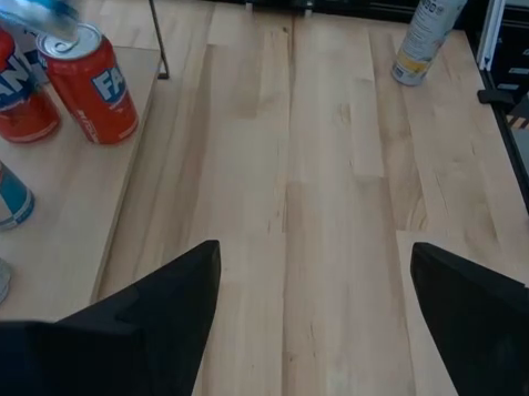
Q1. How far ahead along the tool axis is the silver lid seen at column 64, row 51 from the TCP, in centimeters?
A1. 25.6

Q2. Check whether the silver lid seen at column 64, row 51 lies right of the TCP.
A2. no

